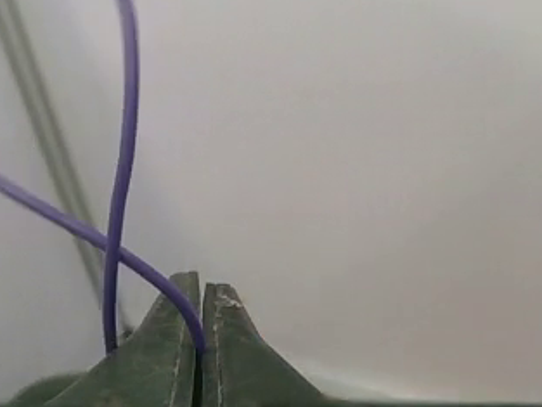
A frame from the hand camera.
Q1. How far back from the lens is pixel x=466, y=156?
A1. 639 mm.

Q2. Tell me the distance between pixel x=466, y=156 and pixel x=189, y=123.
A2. The distance is about 317 mm.

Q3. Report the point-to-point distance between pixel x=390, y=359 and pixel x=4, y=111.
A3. I get 570 mm.

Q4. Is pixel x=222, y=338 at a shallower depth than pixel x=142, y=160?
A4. Yep.

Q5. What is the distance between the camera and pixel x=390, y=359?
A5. Maybe 820 mm.

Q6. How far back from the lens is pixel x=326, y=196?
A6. Maybe 745 mm.

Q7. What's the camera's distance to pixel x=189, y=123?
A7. About 791 mm from the camera.

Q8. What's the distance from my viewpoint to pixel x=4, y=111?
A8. It's roughly 841 mm from the lens.

